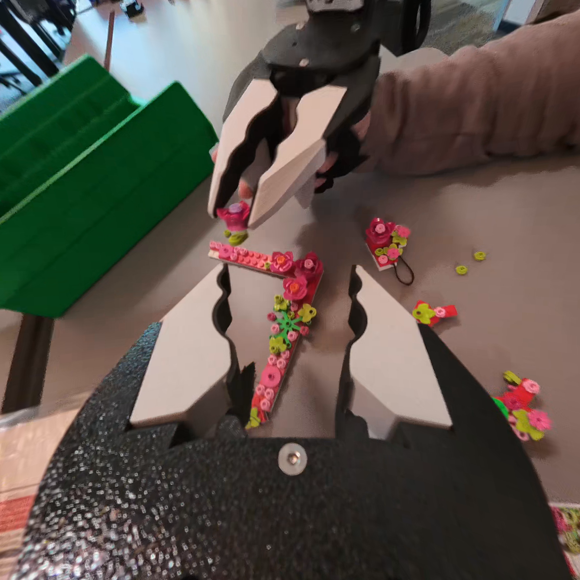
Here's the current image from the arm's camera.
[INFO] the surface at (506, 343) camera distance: 7.0in
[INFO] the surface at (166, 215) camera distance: 12.3in
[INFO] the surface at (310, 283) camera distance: 8.8in
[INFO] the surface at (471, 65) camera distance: 7.8in
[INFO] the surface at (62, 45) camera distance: 118.6in
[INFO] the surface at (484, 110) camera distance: 8.0in
